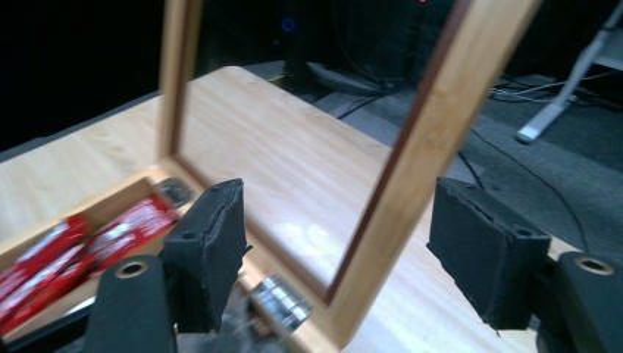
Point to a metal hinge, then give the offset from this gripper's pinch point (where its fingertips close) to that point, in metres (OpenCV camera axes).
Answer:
(279, 302), offset (-0.029, 0.074, 0.092)

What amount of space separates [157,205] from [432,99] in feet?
0.810

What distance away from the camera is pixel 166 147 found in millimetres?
278

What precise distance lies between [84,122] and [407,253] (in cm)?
124.2

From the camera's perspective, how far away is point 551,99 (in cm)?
161.7

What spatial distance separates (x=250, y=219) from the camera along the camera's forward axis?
0.755 ft

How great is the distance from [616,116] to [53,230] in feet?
6.941

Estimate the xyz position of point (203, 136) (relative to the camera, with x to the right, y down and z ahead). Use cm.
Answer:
(-9.5, -3.6, 28.3)

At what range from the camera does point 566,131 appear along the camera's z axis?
144.8cm

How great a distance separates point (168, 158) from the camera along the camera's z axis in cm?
28.0

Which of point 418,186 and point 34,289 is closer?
point 418,186

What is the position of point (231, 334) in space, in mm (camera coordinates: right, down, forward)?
(-49, 97, 194)

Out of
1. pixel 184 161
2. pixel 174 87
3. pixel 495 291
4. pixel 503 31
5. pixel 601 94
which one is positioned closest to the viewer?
pixel 495 291

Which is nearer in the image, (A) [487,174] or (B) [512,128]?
(A) [487,174]

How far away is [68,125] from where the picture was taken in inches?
43.25

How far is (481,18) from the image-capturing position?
0.114 meters

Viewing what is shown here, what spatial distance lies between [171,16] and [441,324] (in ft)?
1.057

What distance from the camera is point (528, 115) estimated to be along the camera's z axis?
5.025 ft
